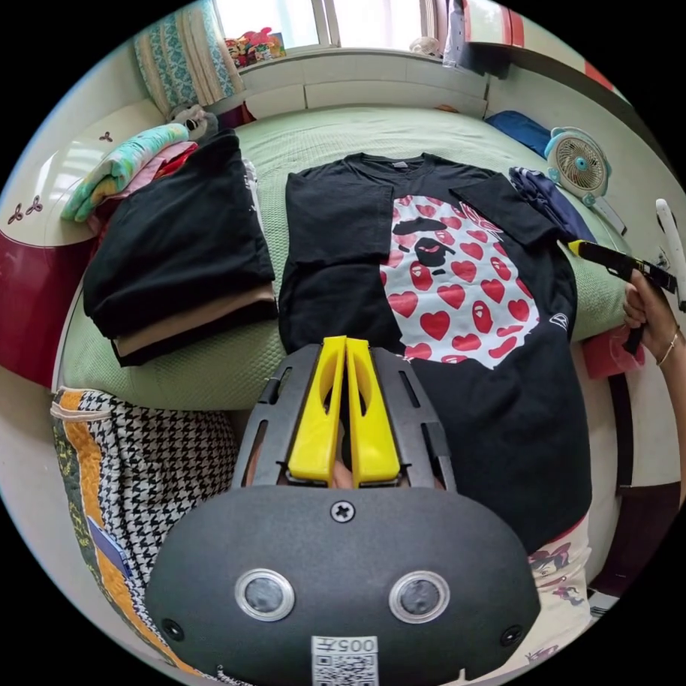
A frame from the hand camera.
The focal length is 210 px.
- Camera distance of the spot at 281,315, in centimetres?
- 32.9 centimetres
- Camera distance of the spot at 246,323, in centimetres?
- 32.5 centimetres
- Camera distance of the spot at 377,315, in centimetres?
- 32.7 centimetres
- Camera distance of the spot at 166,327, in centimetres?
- 26.6 centimetres
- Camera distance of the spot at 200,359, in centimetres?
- 33.0 centimetres
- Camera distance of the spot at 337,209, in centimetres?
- 40.3 centimetres
